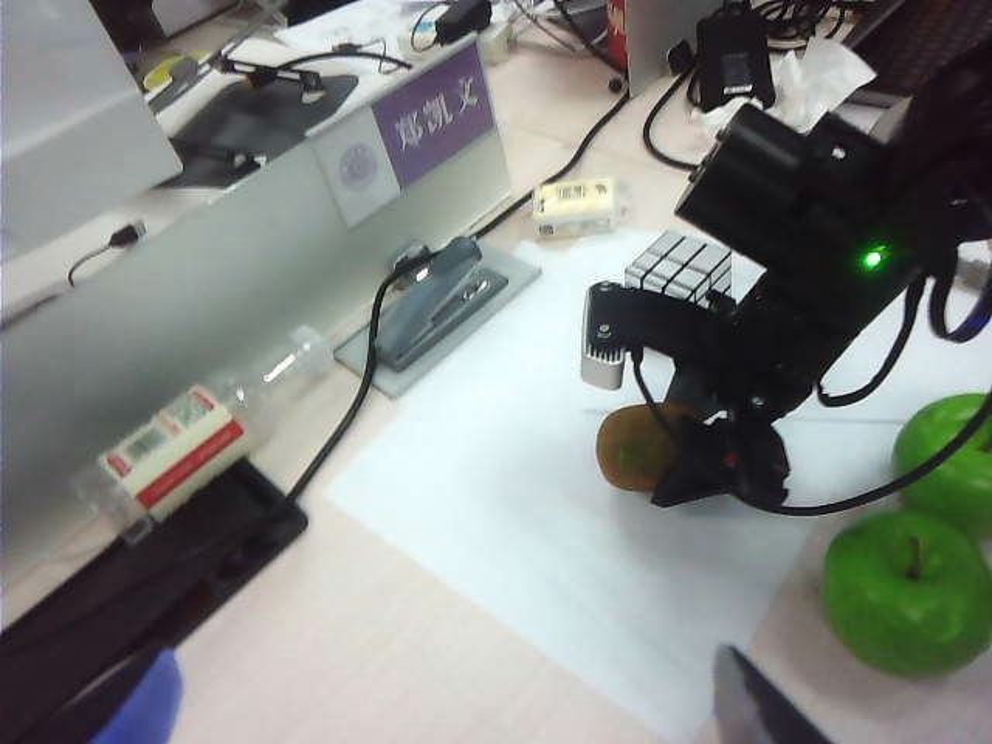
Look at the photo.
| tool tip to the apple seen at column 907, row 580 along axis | 18.5 cm |
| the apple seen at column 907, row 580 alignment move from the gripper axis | right: 19.8 cm / down: 17.1 cm |
